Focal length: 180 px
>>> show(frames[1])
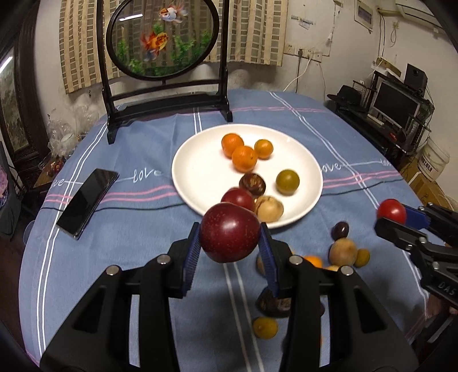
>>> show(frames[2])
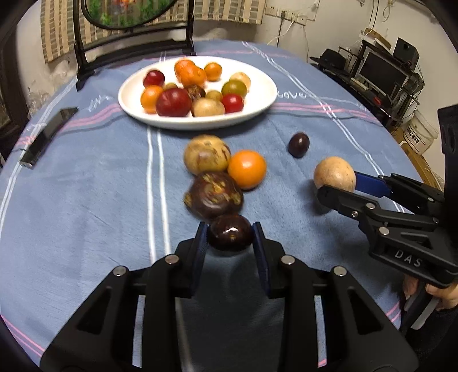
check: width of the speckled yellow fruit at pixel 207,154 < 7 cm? Yes
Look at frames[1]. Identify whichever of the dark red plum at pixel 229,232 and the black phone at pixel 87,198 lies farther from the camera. The black phone
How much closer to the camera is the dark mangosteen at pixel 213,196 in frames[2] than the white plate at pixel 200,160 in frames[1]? 18.8 cm
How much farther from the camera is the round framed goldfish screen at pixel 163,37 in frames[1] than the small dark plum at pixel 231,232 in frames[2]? 20.9 cm
